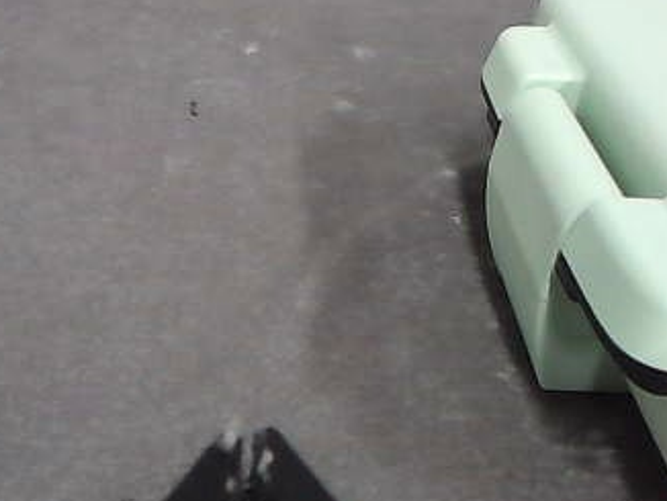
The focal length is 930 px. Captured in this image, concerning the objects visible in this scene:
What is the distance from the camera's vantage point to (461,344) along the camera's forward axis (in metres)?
0.327

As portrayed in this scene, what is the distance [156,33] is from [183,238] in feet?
0.695

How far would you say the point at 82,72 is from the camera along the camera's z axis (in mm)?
477

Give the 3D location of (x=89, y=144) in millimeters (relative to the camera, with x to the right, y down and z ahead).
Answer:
(-111, -49, 415)

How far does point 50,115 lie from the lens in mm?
434

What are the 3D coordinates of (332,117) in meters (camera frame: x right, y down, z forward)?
(-0.001, -0.066, 0.459)

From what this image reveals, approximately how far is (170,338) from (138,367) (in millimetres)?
18

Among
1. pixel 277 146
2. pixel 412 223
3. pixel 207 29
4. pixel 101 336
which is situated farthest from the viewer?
pixel 207 29

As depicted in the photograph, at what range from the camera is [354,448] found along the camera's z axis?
283mm

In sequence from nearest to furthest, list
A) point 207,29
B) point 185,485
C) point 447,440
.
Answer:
point 185,485, point 447,440, point 207,29

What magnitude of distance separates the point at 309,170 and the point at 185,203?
2.47 inches

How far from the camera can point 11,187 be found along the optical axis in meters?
0.380

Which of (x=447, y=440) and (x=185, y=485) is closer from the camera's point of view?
(x=185, y=485)

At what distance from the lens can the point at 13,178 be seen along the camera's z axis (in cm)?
38.5

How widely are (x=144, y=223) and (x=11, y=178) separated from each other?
6.6cm

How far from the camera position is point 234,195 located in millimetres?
393

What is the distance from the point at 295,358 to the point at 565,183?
4.07 inches

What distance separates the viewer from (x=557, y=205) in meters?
0.276

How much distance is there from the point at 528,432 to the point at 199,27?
13.34 inches

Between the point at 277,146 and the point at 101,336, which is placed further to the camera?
the point at 277,146

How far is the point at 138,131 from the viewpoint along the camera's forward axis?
0.429 m

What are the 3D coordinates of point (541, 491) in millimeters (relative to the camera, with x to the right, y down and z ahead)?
(59, 70, 277)
